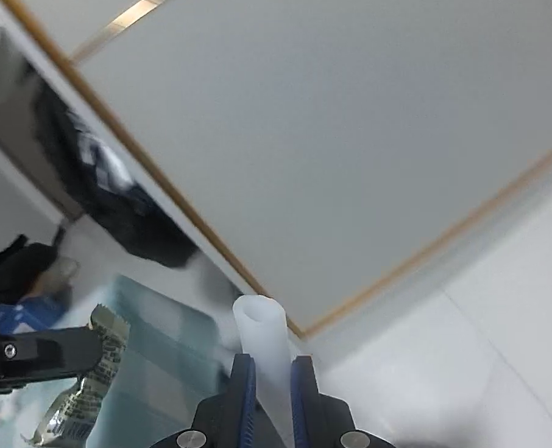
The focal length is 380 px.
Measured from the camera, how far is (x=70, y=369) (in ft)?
0.45

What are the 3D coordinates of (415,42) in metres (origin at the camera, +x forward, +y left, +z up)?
(0.434, -0.182, 0.245)

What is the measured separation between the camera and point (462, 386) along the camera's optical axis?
543 millimetres

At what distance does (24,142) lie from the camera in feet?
7.14

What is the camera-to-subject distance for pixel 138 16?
33.4 centimetres

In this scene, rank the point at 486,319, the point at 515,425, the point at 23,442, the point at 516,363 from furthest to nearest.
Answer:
1. the point at 486,319
2. the point at 516,363
3. the point at 515,425
4. the point at 23,442

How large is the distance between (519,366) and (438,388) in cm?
15.2

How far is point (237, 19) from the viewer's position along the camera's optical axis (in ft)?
1.20

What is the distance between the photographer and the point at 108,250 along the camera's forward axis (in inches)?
69.54

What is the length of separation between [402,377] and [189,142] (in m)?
0.53

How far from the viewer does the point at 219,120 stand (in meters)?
0.42

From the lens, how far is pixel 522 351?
20.54 inches

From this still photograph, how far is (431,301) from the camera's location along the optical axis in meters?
0.69

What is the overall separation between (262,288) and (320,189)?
0.571ft

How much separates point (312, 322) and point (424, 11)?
524mm

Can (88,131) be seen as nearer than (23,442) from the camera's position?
No

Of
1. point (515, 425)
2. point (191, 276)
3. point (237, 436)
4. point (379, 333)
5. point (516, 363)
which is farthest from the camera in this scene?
point (191, 276)

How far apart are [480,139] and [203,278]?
88.3cm

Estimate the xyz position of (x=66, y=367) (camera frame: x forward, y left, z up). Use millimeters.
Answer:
(137, 92, -60)

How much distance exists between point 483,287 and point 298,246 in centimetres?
39.9

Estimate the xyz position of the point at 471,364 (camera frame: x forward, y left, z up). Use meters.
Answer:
(0.562, -0.345, -0.237)

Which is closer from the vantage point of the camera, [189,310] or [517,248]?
[189,310]

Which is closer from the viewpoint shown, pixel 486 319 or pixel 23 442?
pixel 23 442
